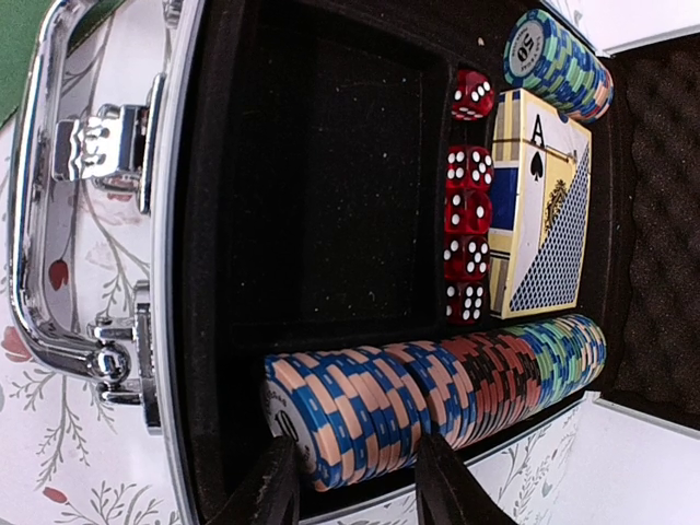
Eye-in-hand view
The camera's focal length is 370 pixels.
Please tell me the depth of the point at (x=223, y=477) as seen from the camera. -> The depth is 7.4 centimetres.
